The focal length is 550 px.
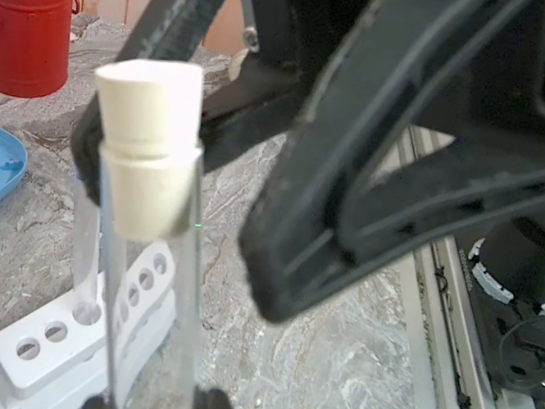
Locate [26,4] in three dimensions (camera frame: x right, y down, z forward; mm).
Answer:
(-227, -171, 458)

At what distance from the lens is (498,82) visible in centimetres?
10.7

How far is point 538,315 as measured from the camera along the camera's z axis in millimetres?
509

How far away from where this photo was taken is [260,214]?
7.0 cm

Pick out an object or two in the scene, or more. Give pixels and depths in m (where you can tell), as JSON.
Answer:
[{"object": "white six-hole rack", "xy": [64, 351], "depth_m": 0.313}, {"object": "white cap", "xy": [150, 129], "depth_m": 0.073}, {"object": "thin clear tube", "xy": [150, 284]}]

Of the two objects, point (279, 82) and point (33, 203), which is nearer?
point (279, 82)

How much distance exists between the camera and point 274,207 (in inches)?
2.77

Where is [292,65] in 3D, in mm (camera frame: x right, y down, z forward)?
(4, -31, 132)

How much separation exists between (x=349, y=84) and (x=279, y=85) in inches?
2.30

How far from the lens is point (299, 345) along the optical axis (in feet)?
1.421

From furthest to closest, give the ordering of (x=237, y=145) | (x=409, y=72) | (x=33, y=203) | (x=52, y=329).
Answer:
(x=33, y=203), (x=52, y=329), (x=237, y=145), (x=409, y=72)

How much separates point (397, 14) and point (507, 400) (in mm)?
435

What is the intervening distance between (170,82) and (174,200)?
0.016 metres

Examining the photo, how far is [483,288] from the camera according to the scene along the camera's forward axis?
1.692 ft

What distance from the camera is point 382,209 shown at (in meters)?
0.091

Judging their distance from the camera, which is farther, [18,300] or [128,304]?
[18,300]

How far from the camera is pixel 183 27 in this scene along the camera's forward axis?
9.2cm
